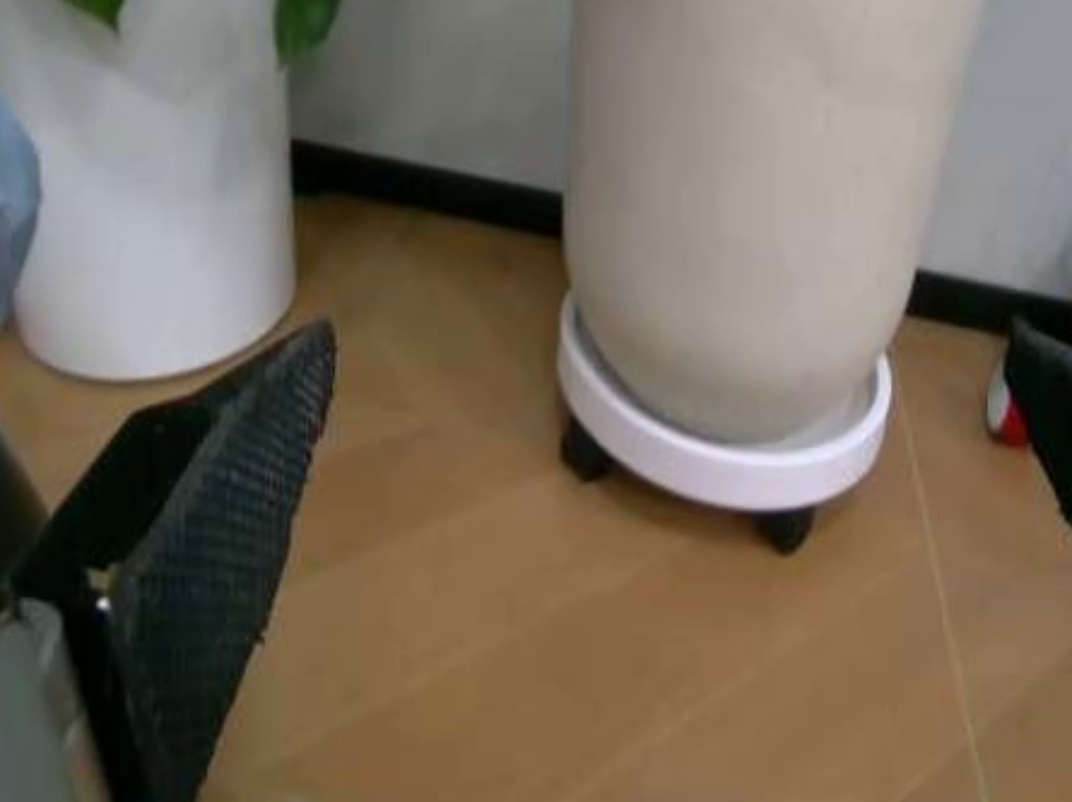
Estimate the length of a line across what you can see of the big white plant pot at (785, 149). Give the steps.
Physical size ~ 34.8 cm
Edges: (571, 123), (937, 168)
Apparent size = sqrt((937 - 571)**2 + (168 - 123)**2) = 369 px
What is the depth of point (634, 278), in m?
0.756
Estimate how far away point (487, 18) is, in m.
1.226
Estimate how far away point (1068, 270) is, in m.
1.191
